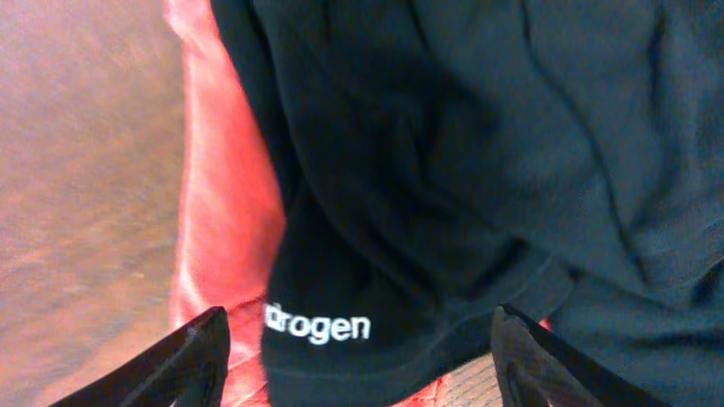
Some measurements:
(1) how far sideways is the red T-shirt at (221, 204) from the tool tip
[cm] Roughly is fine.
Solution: 5 cm left
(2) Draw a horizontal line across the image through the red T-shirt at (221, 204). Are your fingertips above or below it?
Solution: below
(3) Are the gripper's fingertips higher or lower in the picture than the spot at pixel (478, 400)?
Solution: higher
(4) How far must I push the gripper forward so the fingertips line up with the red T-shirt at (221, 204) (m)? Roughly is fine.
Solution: 0.05 m
